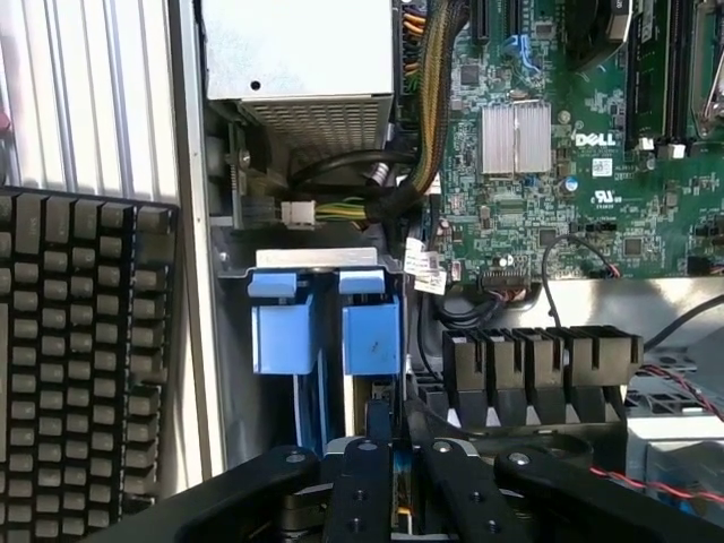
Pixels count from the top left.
Measured from the camera, the bared motherboard located at <588, 147> is 292 mm away.
From the look of it, the spot at <672, 28> is 274 mm from the camera.
The spot at <203, 433> has a depth from the camera of 157 mm.
The depth at the spot at <603, 136> is 291 mm.
Out of the spot at <61, 269> and the spot at <352, 149>, closest to the camera is the spot at <352, 149>.
The estimated depth of the spot at <606, 186> from the camera is 295 mm.
From the lens, the spot at <388, 57> is about 147 mm away.
